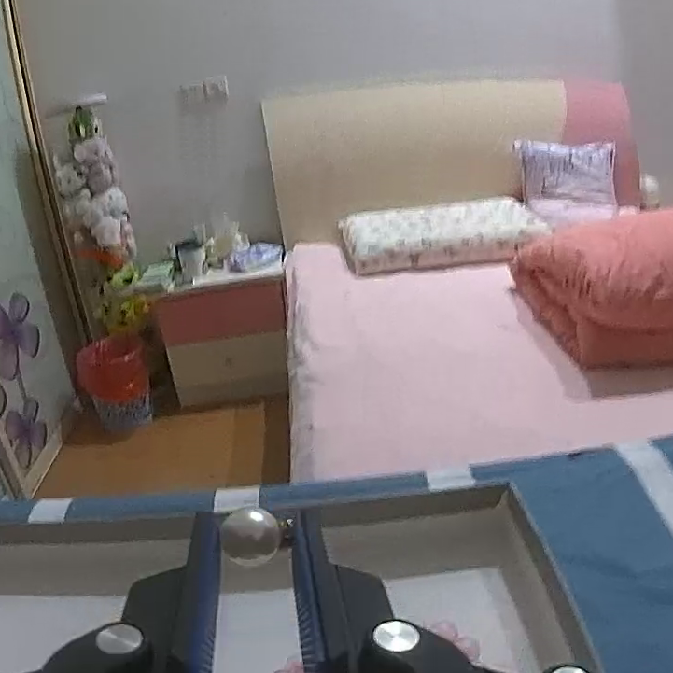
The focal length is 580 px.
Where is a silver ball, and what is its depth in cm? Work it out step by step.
Location: (250, 532)
Opposite edges: (251, 507), (251, 566)
Span in the image = 566 - 507 = 59 px
Actual span ~ 1.3 cm
Depth = focal length * actual span / span in the image = 580 * 1.3 / 59 = 12.8 cm
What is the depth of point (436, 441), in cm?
89.8
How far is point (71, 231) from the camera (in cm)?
200.7
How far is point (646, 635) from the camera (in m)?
0.194
